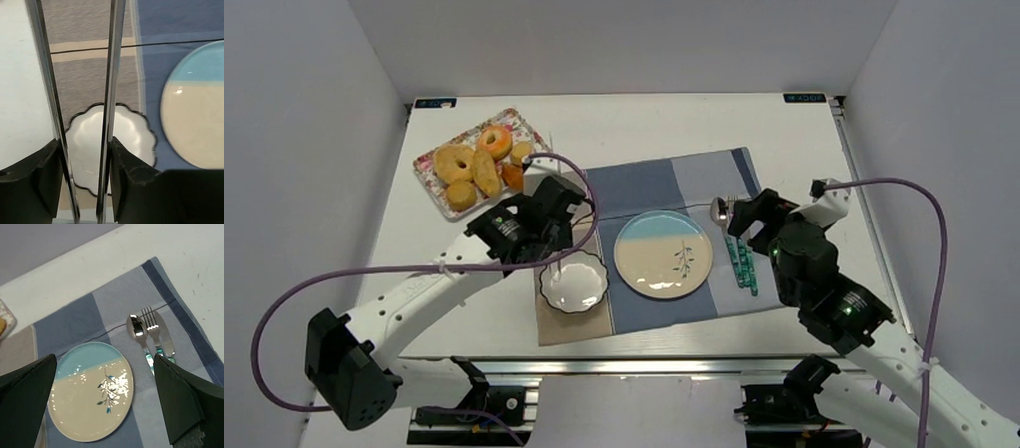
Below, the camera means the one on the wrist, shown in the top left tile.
Query: Distance, please: fingertips to the small scalloped white dish at (131, 135). Give it in cm. Don't use digits.
Result: seventeen centimetres
Query: What's the horizontal offset of the blue-and-cream dinner plate at (206, 107) from the tool tip in this view, in cm? Don't use digits.
Result: nineteen centimetres right
Query: How far does the TCP still need to travel forward to reach the level of the blue-and-cream dinner plate at (206, 107), in cm? Don't use digits.
Result: thirteen centimetres
